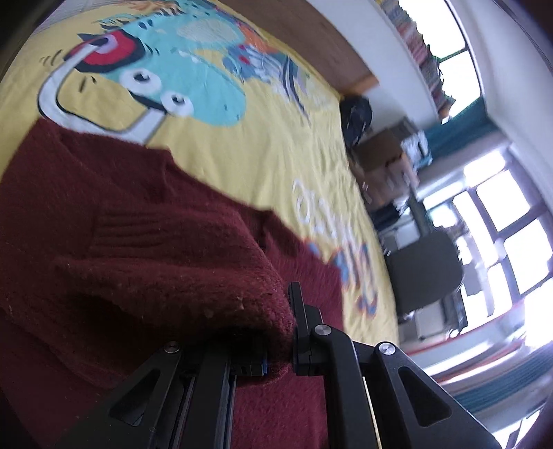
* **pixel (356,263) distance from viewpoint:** 62.9 centimetres
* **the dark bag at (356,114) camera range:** 135.1 centimetres
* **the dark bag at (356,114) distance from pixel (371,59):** 50.4 centimetres
